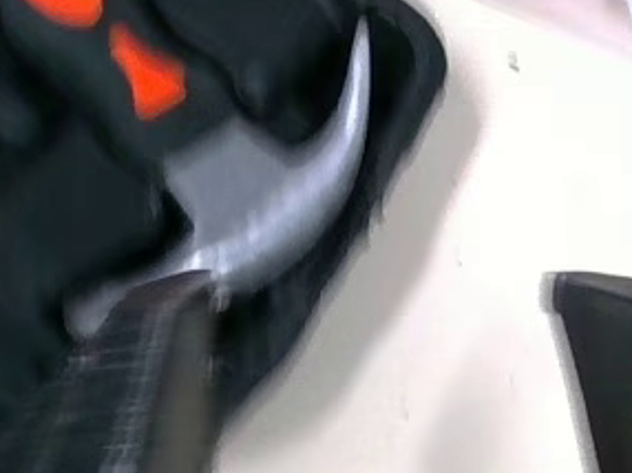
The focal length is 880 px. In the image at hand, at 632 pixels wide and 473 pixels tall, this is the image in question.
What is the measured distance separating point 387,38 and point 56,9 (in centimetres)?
8.0

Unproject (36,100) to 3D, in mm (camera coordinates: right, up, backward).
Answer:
(-63, 31, -200)

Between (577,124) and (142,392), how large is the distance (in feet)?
0.588

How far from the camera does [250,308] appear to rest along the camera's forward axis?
184mm

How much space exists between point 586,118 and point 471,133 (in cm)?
3.2

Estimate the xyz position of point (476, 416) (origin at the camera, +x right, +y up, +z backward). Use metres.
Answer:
(0.034, -0.038, -0.183)

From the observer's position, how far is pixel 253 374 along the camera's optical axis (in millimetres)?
175

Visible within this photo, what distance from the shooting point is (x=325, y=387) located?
184 mm

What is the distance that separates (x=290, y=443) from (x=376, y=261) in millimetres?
47

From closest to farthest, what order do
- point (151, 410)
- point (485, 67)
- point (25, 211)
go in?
point (151, 410) < point (25, 211) < point (485, 67)

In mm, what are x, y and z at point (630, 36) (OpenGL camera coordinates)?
(88, 56, -244)

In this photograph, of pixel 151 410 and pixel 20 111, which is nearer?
pixel 151 410

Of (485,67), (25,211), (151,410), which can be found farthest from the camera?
(485,67)

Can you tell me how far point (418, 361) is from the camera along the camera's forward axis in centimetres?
18.9

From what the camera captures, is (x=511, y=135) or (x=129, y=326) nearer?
(x=129, y=326)

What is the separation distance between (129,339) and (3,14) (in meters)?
0.152

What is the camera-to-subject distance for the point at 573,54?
0.784 ft

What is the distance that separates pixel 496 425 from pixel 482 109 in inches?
3.36

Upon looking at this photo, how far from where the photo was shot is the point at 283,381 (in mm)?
185

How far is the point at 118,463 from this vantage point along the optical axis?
2.67 inches

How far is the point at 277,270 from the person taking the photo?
188mm

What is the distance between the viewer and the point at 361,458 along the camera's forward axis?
0.580 feet

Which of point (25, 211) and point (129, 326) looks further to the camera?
point (25, 211)
